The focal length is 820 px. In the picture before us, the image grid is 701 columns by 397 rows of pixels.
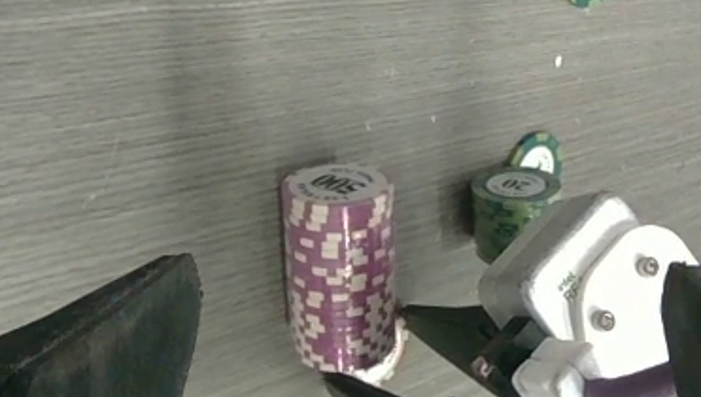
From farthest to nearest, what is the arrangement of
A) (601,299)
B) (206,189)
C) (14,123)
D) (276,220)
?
(276,220)
(206,189)
(14,123)
(601,299)

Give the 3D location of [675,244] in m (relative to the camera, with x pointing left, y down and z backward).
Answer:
(-0.084, 0.012, -0.203)

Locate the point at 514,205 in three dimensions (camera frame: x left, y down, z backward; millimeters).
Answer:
(-70, 3, -340)

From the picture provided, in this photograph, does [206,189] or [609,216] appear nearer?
[609,216]

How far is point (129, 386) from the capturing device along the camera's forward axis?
121 millimetres

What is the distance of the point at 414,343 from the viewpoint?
378 mm

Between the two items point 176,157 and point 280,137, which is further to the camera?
point 280,137

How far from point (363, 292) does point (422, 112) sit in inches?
3.38

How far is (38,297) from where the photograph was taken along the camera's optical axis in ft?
0.868

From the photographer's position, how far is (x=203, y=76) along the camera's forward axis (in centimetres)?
27.4

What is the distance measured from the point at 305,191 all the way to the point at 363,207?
0.023 metres

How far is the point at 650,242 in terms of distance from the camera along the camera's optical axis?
199mm

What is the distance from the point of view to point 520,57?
36.4 cm

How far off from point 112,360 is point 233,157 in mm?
179

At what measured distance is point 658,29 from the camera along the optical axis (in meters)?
0.423

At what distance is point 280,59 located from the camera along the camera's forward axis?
289 millimetres

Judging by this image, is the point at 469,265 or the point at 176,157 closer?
the point at 176,157

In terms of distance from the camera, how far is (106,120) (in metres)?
0.259

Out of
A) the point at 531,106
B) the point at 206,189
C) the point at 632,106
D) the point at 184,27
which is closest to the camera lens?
the point at 184,27

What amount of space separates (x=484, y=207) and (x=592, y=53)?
10.8cm

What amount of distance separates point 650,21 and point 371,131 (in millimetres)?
190

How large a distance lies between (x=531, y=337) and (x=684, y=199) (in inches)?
13.77

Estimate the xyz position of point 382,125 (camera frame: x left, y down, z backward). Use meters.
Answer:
(-0.014, -0.029, -0.327)
